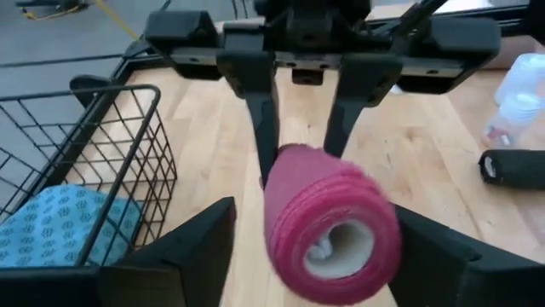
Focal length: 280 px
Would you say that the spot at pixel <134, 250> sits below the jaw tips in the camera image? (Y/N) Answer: Y
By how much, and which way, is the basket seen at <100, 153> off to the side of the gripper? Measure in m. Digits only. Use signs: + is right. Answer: -0.259
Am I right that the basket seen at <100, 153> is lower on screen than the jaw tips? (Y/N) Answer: N
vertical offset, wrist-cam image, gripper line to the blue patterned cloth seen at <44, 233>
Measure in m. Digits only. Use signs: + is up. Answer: -0.094
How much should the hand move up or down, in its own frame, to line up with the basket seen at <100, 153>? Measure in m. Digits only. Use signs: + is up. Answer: -0.073
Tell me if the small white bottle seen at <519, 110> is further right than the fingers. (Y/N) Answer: Y
